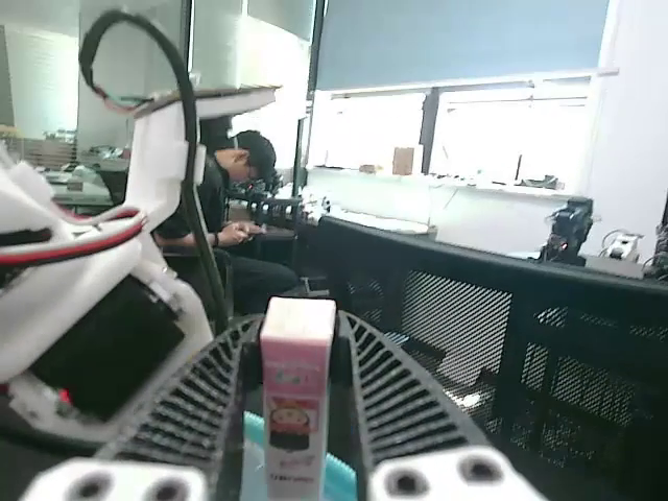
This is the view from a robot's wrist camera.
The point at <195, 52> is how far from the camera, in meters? 3.020 m.
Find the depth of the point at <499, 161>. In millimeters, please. 2630 mm.
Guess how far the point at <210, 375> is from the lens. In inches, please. 4.0 in.
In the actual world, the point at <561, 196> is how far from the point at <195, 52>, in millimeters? 2326 mm.
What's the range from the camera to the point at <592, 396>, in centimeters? 45.7 cm.
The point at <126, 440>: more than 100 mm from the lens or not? No.
